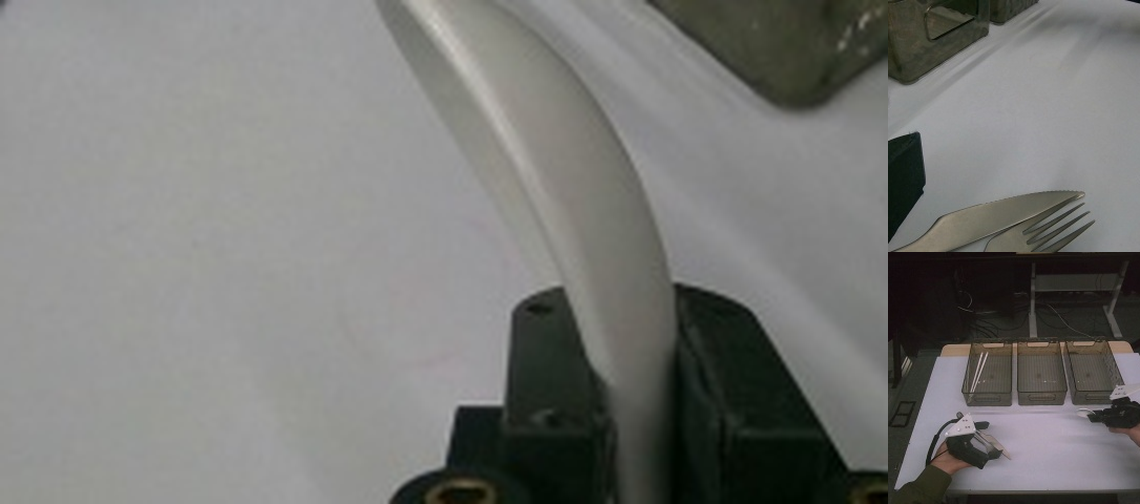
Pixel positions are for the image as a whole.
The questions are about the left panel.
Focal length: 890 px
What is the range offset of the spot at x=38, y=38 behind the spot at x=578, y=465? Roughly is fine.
The depth of the spot at x=38, y=38 exceeds that of the spot at x=578, y=465 by 21cm.

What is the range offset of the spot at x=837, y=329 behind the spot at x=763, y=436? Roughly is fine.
The depth of the spot at x=837, y=329 exceeds that of the spot at x=763, y=436 by 10cm.

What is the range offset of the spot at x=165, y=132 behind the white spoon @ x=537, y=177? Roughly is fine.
The depth of the spot at x=165, y=132 exceeds that of the white spoon @ x=537, y=177 by 16cm.

